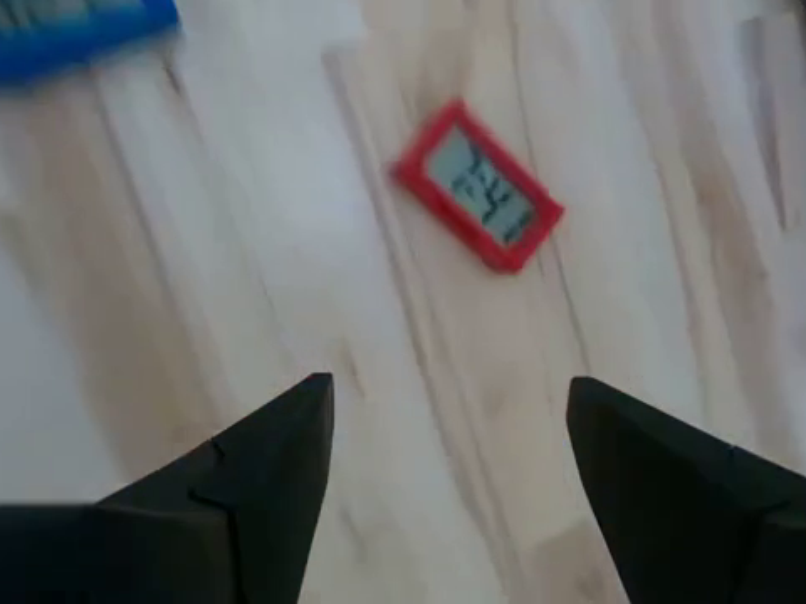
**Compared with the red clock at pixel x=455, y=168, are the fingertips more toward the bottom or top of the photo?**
Bottom.

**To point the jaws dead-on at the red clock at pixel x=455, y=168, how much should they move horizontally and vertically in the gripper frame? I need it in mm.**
Right: 10mm, up: 32mm.

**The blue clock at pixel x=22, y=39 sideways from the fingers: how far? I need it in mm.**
Left: 121mm.

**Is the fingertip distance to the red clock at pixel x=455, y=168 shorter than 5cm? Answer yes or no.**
No.

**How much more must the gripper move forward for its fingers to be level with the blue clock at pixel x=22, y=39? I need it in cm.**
Approximately 7.8cm.

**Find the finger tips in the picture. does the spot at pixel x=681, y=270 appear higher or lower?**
Higher.

